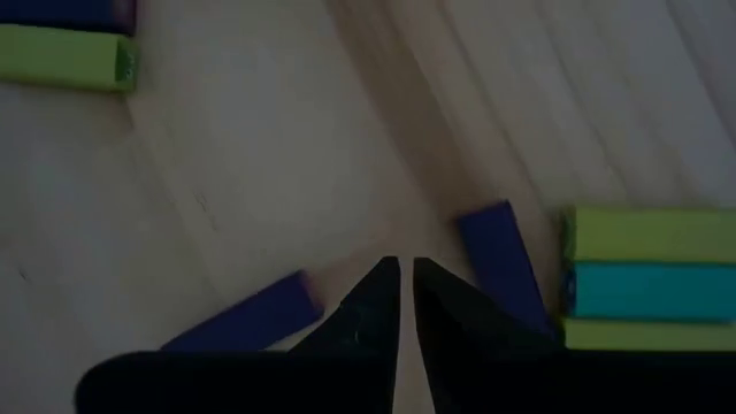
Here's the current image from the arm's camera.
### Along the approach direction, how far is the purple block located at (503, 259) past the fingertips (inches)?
~1.9 inches

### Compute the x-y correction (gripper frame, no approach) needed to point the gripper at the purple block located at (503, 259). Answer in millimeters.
right: 47 millimeters / down: 22 millimeters

